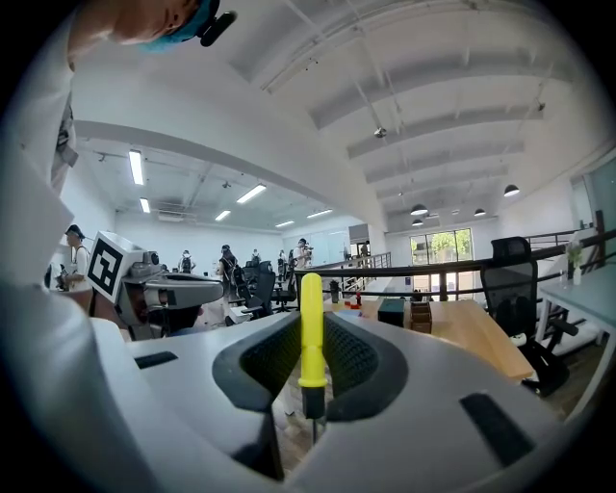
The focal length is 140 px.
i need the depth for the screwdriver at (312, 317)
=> 0.11 meters
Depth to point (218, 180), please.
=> 3.71 meters
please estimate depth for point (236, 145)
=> 1.28 meters
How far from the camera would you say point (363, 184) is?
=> 4.45 meters
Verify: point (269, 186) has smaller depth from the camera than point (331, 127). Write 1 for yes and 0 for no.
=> 0
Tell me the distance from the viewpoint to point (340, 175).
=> 3.12 meters
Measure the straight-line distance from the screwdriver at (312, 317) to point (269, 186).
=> 5.09 meters
